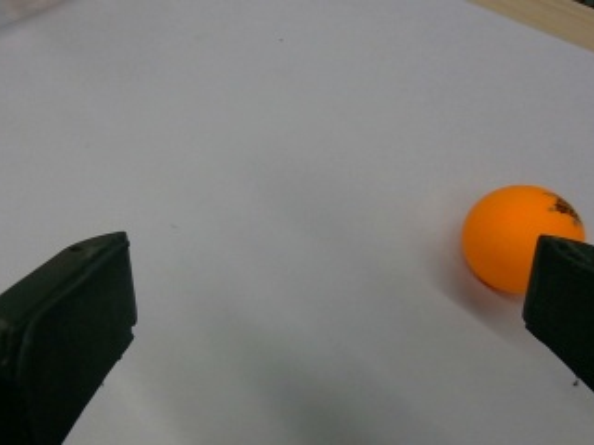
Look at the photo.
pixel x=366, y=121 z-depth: 206 mm
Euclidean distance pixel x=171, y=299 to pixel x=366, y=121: 127 mm
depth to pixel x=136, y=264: 163 mm
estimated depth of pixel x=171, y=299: 155 mm
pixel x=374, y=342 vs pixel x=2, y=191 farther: pixel x=2, y=191
